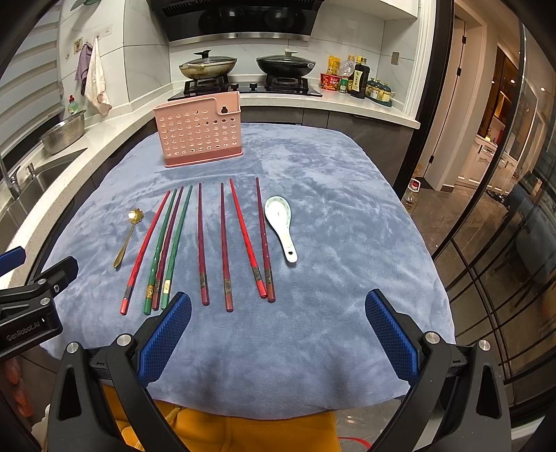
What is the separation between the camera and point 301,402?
15.8 centimetres

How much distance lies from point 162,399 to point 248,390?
9.1 centimetres

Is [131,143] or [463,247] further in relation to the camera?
[463,247]

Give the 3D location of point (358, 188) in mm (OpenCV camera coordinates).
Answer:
(150, -85, 386)

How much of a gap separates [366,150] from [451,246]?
44.28 inches

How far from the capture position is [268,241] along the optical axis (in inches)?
11.62

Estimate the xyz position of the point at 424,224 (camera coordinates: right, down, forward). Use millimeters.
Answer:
(1234, -75, 1539)

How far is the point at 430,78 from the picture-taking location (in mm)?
695

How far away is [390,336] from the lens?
7.9 centimetres

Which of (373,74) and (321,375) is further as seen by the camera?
(373,74)

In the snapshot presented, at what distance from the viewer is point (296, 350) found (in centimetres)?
19.6

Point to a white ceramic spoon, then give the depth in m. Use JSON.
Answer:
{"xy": [280, 223], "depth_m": 0.312}

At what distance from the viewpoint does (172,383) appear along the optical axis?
0.159 meters

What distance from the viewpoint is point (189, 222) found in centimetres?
31.4

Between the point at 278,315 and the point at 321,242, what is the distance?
0.121 metres

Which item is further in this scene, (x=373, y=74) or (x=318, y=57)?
(x=373, y=74)

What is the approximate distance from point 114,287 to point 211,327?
156 millimetres

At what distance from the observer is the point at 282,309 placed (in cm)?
22.8
